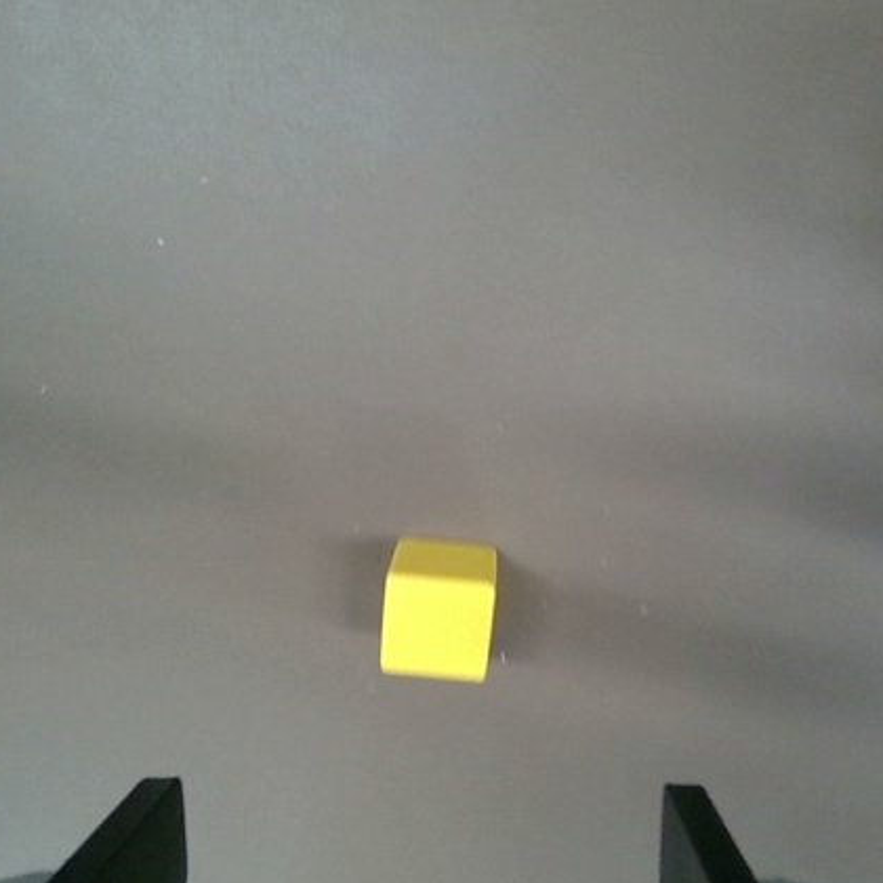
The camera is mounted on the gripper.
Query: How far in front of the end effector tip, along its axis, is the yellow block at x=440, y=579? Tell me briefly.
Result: Around 20.6 cm to go.
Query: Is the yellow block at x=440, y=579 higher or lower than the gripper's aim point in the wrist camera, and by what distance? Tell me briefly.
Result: Shift 0.4 cm up to line up.
